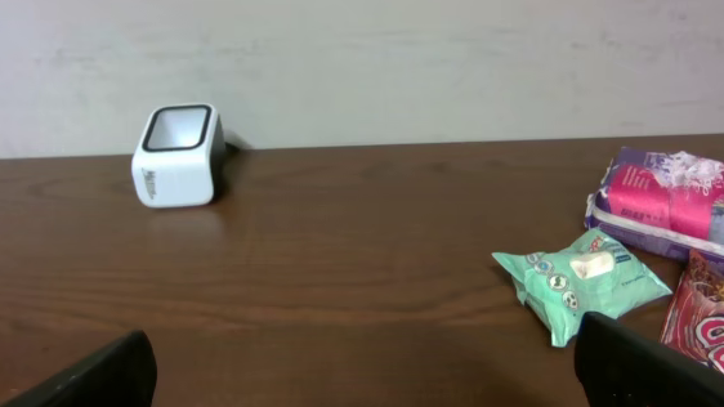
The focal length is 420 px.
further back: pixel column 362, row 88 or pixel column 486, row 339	pixel column 362, row 88
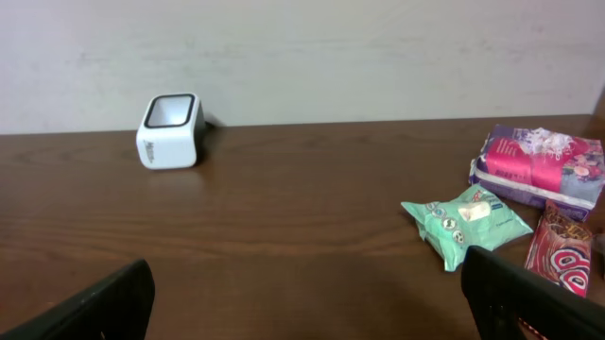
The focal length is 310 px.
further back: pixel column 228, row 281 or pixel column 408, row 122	pixel column 408, row 122
